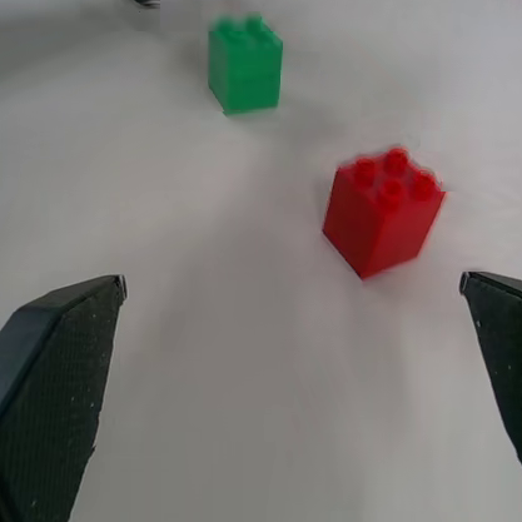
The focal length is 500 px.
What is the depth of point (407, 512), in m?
0.138
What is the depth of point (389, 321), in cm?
18.8
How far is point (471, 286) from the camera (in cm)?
10.1
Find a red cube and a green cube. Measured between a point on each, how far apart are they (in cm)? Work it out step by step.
Red cube: at (384, 204), depth: about 17.8 cm
Green cube: at (245, 51), depth: about 25.1 cm
Offset across the image: about 10.0 cm
Depth offset = 25.1 - 17.8 = 7.3 cm
Distance = sqrt(offset across the image^2 + depth offset^2) = sqrt(10.0^2 + 7.3^2) = 12.4 cm
